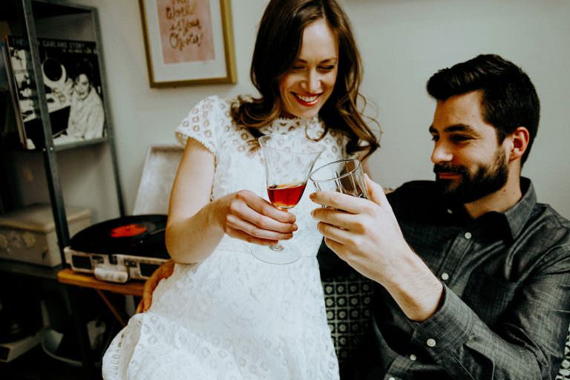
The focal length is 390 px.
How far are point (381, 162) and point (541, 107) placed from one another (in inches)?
22.8

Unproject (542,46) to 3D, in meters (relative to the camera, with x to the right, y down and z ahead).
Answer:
(0.86, -0.48, 1.30)

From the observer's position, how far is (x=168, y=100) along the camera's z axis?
75.2 inches

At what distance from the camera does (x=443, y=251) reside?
1138 mm

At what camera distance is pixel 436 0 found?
138 centimetres

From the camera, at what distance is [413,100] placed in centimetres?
151

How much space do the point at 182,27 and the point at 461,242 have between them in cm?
145

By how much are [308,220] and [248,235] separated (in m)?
0.44

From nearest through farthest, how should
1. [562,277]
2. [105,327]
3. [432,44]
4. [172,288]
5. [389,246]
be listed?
[389,246]
[562,277]
[172,288]
[432,44]
[105,327]

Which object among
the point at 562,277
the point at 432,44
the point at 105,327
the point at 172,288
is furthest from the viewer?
the point at 105,327

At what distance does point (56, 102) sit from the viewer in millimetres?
1723

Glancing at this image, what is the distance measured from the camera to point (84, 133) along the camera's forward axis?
1875mm

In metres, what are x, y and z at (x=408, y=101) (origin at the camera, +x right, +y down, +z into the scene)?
(0.48, -0.35, 1.51)

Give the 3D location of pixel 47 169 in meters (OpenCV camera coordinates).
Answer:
(-1.02, -0.09, 1.67)

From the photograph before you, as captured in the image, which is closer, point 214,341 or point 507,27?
point 214,341

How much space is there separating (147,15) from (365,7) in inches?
39.4

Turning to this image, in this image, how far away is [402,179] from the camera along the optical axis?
1.60 meters

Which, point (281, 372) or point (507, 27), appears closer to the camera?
point (281, 372)

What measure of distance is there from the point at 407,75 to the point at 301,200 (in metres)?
0.67

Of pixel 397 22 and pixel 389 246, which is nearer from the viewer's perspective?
pixel 389 246

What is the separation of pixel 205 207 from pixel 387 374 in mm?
678

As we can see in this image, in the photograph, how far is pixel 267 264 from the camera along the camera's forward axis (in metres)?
1.16

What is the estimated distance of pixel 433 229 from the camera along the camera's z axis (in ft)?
3.90
